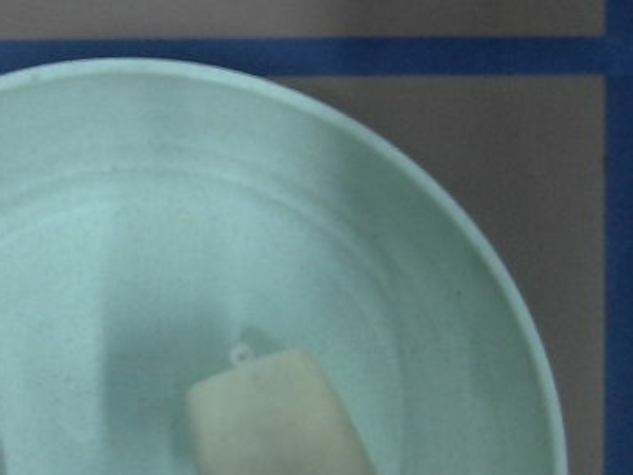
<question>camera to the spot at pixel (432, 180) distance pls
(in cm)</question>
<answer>18.0 centimeters</answer>
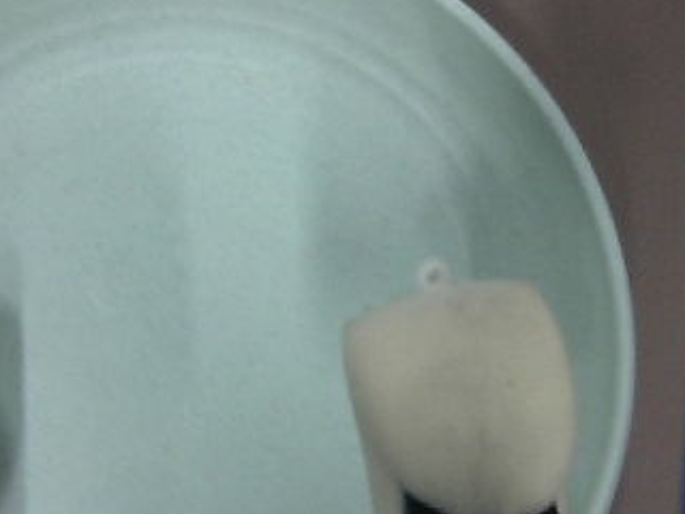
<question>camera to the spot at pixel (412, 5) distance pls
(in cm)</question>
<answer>20.8 centimeters</answer>
